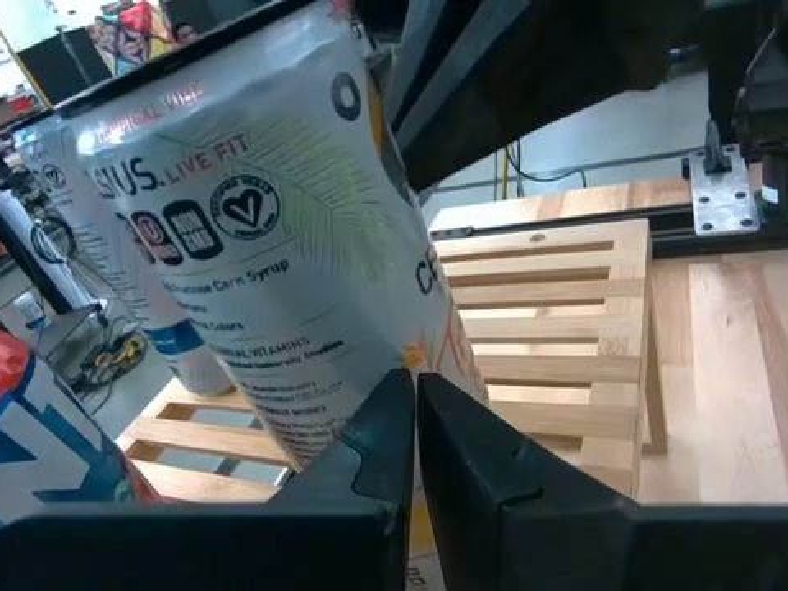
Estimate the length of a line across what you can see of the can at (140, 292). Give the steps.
Physical size ≈ 14.7 cm
Opposite edges: (32, 123), (205, 392)
Apparent size = √((205 − 32)² + (392 − 123)²) = 320 px
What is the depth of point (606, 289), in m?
0.247
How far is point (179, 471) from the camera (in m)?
0.246
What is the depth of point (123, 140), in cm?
8.3
